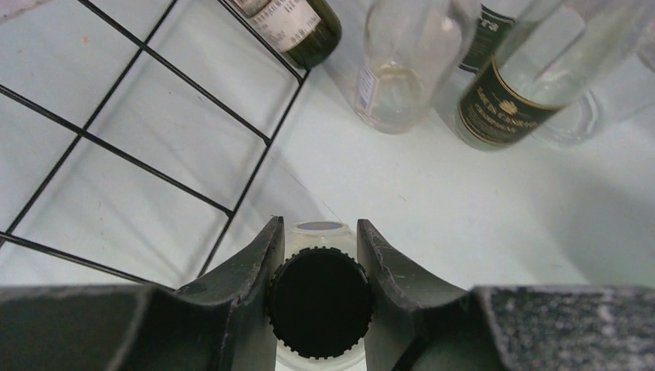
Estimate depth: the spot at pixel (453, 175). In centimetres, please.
36.7

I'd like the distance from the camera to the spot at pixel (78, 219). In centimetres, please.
34.0

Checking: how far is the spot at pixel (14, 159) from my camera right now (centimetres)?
35.7

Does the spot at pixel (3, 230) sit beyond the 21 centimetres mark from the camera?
Yes.

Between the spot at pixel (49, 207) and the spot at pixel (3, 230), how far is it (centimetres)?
4.6

